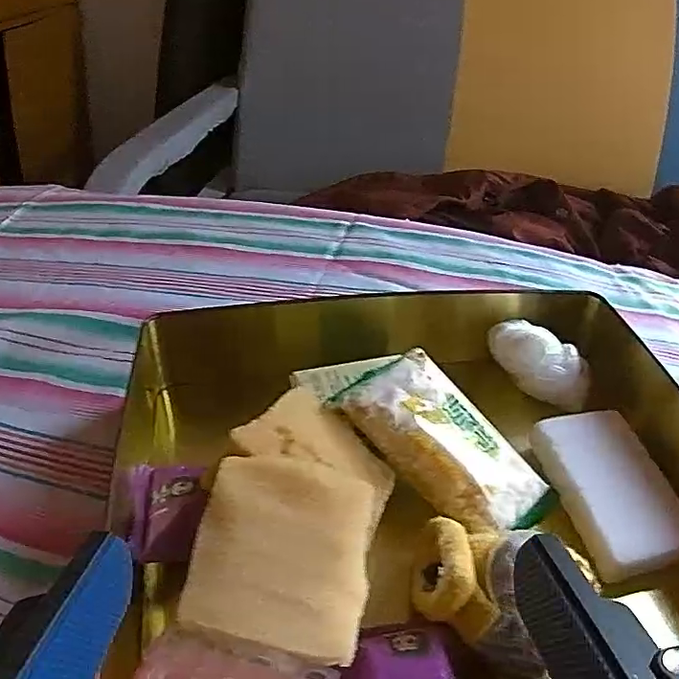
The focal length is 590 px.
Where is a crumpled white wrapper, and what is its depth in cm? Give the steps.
Pixel: (540, 360)
Edge pixels: (522, 392), (556, 336)
Span in the image = sqrt((556 - 522)**2 + (392 - 336)**2) = 66 px
True span ~ 3.7 cm
Depth = focal length * true span / span in the image = 590 * 3.7 / 66 = 33.1 cm
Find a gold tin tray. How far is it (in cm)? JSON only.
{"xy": [373, 312], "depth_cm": 32.7}
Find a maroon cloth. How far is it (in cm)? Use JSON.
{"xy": [612, 226], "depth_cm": 77.6}
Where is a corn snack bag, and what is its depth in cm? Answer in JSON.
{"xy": [444, 441], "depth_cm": 25.7}
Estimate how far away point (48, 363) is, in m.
0.351
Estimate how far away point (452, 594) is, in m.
0.186
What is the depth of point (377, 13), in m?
0.849
